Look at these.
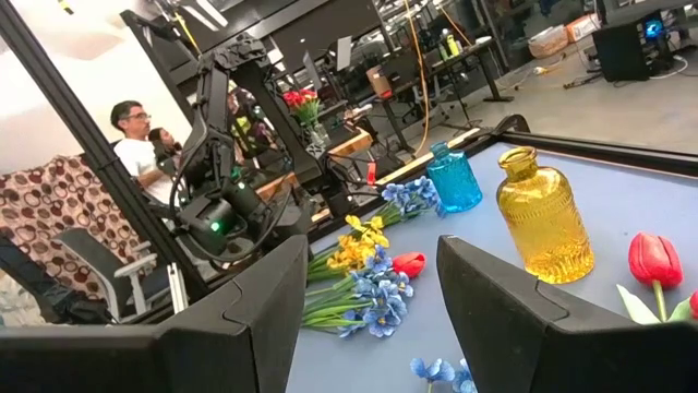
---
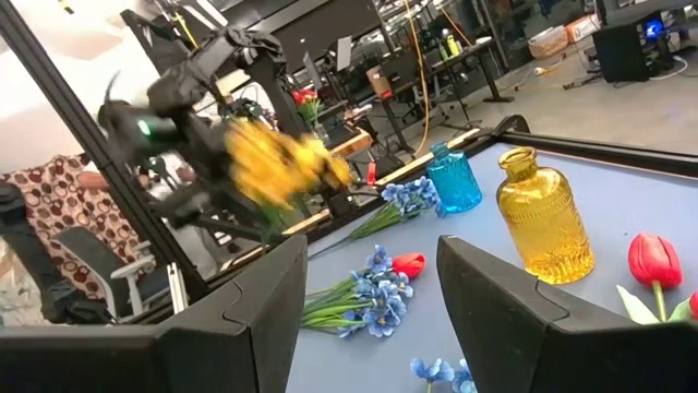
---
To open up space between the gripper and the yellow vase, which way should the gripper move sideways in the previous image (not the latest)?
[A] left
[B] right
A

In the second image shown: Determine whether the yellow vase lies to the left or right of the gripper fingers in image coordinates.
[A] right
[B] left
A

